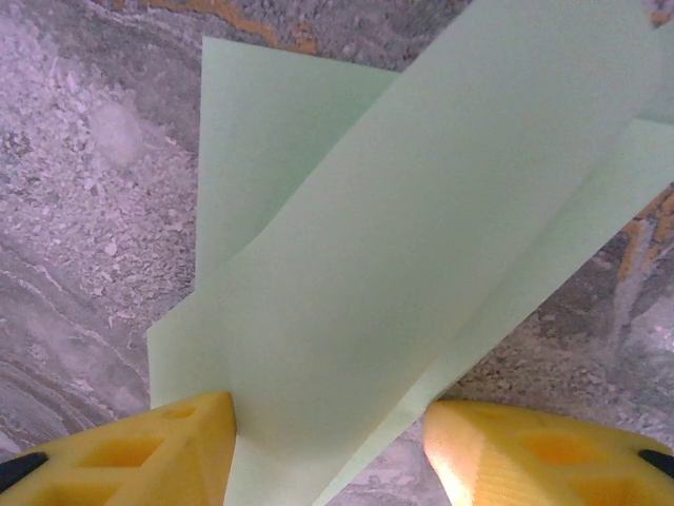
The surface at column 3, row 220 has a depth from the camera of 10 cm.
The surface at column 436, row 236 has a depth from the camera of 7 cm.
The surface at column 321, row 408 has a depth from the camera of 9 cm.
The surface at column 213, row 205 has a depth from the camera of 8 cm.
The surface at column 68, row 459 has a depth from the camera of 6 cm.
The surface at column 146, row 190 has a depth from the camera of 9 cm.
